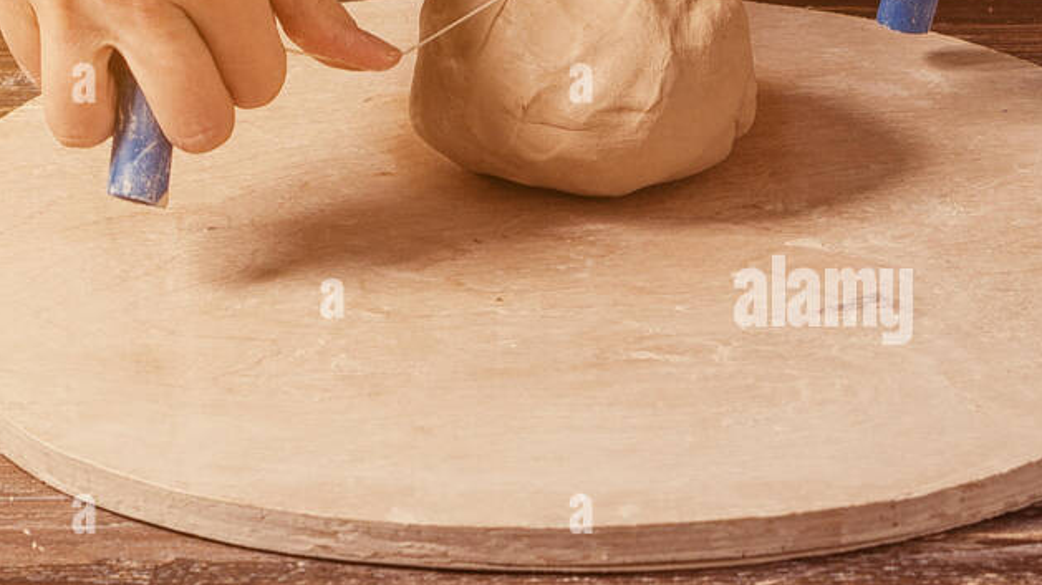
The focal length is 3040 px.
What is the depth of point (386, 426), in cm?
79.3
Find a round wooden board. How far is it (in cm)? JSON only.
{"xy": [593, 320], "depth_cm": 83.5}
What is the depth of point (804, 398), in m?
0.80
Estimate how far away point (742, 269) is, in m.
0.86
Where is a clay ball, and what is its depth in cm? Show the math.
Position in the image: (583, 55)
Endpoints: (419, 50), (751, 58)
Size in the image = √((751 − 419)² + (58 − 50)²) = 332 px
True size ≈ 9.8 cm
Distance from the camera = focal length × true size / size in the image = 3040 × 9.8 / 332 = 89.7 cm
